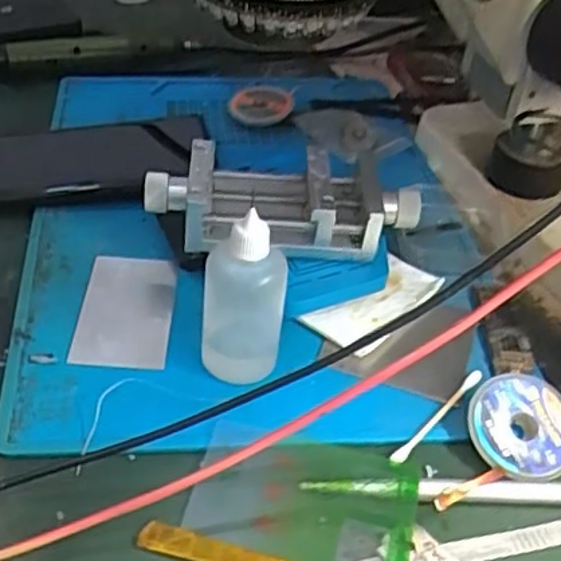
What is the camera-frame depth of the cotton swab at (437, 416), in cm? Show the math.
Opposite edges: (481, 371), (393, 463)
Physical size parallel to the image plane ≈ 5.6 cm
Size in pixels = √((481 - 393)² + (463 - 371)²) = 127 px
Focal length ≈ 760 px
Distance = focal length × physical size / size in pixels = 760 × 5.6 / 127 = 33.5 cm
